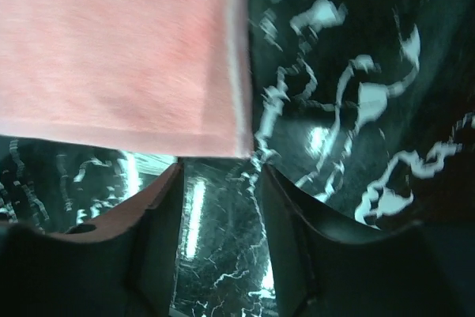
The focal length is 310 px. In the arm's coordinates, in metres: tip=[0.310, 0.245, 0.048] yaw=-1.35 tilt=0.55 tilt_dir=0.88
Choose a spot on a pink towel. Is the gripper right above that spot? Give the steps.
Pink towel: at (108, 42)
Where the gripper would land: (242, 141)
Error right in the image ≈ -0.079 m
Error up in the image ≈ 0.053 m
Image right, in the arm's axes = (cos(yaw), sin(yaw)) = (cos(-1.35), sin(-1.35)) = (0.219, -0.976)
Image up, in the arm's axes = (-sin(yaw), cos(yaw)) = (0.976, 0.219)
Move = error right × image right + error up × image up = -0.079 × (0.219, -0.976) + 0.053 × (0.976, 0.219) = (0.034, 0.089) m
Goal = tip + move = (0.310, 0.245) + (0.034, 0.089) = (0.344, 0.334) m
Length of the move = √(0.034² + 0.089²) = 0.095 m
Lined up (within 0.02 m)? 0.095 ≥ 0.02, so no
